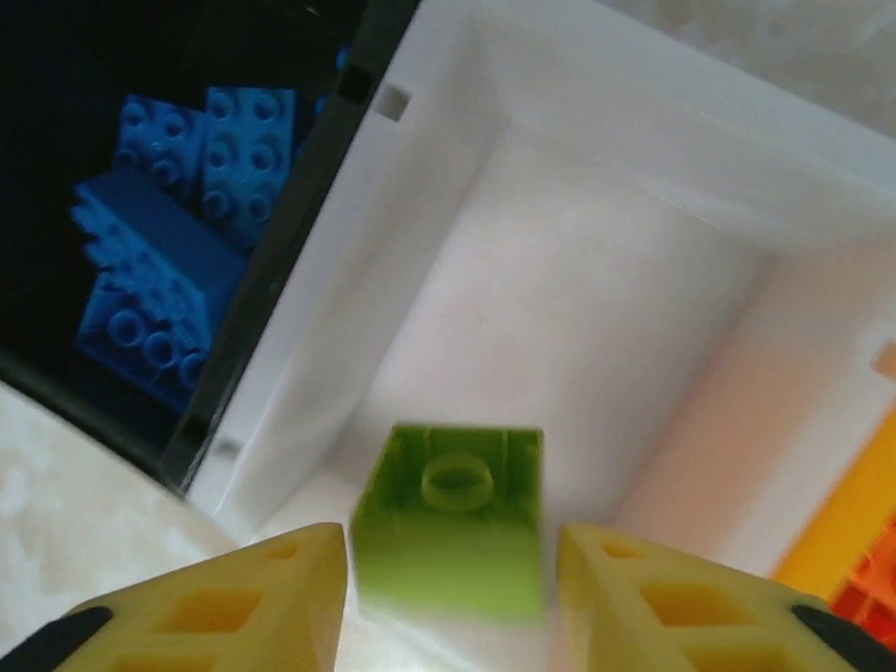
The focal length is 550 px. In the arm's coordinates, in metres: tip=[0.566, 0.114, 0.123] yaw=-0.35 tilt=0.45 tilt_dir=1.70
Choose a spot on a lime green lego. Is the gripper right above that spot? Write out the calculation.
Lime green lego: at (452, 490)
Spot straight below the gripper: (453, 546)
Error right in the image ≈ -0.002 m
Error up in the image ≈ 0.007 m
Image right, in the arm's axes = (cos(yaw), sin(yaw)) = (cos(-0.35), sin(-0.35)) = (0.939, -0.343)
Image up, in the arm's axes = (-sin(yaw), cos(yaw)) = (0.343, 0.939)
Move = error right × image right + error up × image up = -0.002 × (0.939, -0.343) + 0.007 × (0.343, 0.939) = (0.001, 0.007) m
Target = tip + move = (0.566, 0.114) + (0.001, 0.007) = (0.567, 0.121) m
Length of the move = √(0.001² + 0.007²) = 0.007 m
Lined up (within 0.02 m)? 0.007 < 0.02, so yes
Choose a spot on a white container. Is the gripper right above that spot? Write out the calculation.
White container: at (587, 296)
Spot straight below the gripper: (453, 546)
Error right in the image ≈ 0.024 m
Error up in the image ≈ 0.045 m
Image right, in the arm's axes = (cos(yaw), sin(yaw)) = (cos(-0.35), sin(-0.35)) = (0.939, -0.343)
Image up, in the arm's axes = (-sin(yaw), cos(yaw)) = (0.343, 0.939)
Move = error right × image right + error up × image up = 0.024 × (0.939, -0.343) + 0.045 × (0.343, 0.939) = (0.038, 0.034) m
Target = tip + move = (0.566, 0.114) + (0.038, 0.034) = (0.604, 0.148) m
Length of the move = √(0.038² + 0.034²) = 0.051 m
Lined up (within 0.02 m)? 0.051 ≥ 0.02, so no
